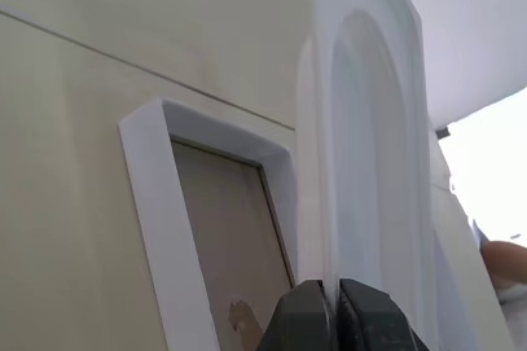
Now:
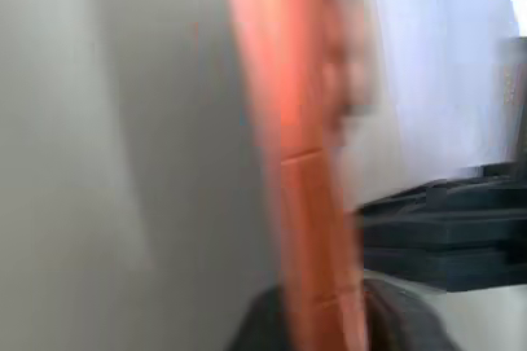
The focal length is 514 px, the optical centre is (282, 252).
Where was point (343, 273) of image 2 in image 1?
moved
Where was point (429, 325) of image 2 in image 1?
on the gripper
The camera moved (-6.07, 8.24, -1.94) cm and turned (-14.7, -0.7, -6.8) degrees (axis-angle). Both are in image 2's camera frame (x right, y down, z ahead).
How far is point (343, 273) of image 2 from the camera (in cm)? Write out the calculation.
Same point in image 1: it moved, so can't triangulate
Depth by eye ~ 6.5 cm
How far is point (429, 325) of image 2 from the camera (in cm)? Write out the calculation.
Same point in image 1: it moves with the camera, so can't triangulate
Depth by eye ~ 7.1 cm
